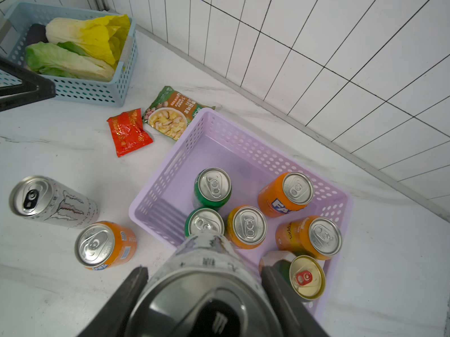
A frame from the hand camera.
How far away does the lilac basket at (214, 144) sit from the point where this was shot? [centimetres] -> 47.1 centimetres
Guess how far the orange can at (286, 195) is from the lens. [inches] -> 12.4 inches
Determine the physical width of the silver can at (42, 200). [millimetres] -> 57 millimetres
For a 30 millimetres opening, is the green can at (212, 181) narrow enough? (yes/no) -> no
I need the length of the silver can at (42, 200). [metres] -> 0.141 metres
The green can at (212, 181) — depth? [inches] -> 12.5 inches
